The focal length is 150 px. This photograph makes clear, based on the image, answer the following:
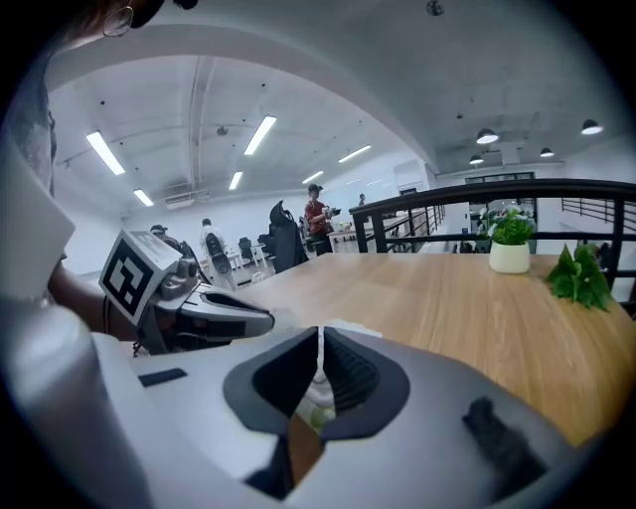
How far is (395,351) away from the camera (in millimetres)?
63

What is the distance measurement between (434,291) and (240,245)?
6190 mm

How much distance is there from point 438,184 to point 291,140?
230.42 inches

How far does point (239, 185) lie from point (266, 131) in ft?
12.948

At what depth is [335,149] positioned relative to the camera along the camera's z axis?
5013 millimetres

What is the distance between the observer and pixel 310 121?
3239 mm

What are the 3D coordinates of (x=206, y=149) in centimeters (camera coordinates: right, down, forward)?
(-311.4, -287.1, 299.8)

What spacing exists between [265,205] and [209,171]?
2.543m

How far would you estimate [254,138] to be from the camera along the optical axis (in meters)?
2.312

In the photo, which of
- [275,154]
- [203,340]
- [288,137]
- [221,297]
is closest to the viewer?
[203,340]

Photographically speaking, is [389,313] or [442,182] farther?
[442,182]

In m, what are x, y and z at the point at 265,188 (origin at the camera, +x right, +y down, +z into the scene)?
(-2.331, -2.837, 5.888)

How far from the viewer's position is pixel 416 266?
1.529 feet

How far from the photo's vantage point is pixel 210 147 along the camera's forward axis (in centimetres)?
299.1

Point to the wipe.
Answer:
(319, 385)

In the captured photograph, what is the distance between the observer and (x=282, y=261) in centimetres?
118.2

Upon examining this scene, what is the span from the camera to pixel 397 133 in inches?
76.03
